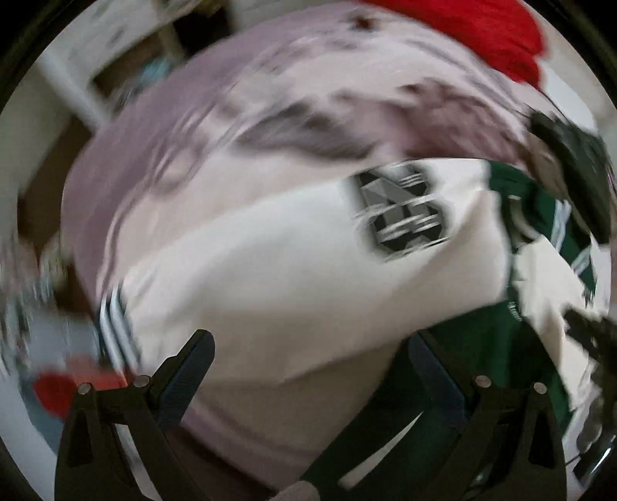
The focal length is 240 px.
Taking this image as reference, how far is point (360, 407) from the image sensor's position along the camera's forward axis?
0.654 feet

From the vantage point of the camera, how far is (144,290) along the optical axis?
212 millimetres

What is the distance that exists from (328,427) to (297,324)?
11.3 cm

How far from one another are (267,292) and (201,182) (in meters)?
0.155

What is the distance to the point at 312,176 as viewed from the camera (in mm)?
242

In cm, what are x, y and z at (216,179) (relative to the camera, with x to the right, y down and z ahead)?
(-10.7, -9.6, 24.7)

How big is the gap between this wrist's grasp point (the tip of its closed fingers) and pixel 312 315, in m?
0.081

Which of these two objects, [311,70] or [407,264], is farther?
[311,70]

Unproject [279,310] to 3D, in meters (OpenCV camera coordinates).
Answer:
(-0.027, 0.044, 0.212)

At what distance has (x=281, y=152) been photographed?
0.825ft

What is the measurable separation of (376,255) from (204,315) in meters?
0.178

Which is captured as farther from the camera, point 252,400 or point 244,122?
point 244,122

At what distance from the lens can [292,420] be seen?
194 millimetres

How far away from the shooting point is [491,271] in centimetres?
21.2

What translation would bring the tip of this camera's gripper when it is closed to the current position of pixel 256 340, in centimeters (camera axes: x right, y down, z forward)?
(-4.8, 3.7, 7.6)

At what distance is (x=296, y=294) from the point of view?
215 mm

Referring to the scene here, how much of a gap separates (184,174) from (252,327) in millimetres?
205

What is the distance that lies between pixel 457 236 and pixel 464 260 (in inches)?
1.09

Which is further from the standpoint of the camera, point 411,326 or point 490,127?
point 490,127

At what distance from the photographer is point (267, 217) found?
23.1 centimetres

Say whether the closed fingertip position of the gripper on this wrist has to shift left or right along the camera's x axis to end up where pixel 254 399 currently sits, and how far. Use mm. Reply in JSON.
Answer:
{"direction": "left", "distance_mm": 53}

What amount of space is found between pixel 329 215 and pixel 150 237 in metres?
0.207

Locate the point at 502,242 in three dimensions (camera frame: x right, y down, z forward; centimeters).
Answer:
(23.8, -2.4, 22.0)

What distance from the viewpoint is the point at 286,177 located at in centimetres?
24.3

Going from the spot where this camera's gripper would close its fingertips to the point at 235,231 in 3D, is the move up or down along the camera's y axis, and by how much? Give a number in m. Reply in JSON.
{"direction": "up", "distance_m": 0.065}
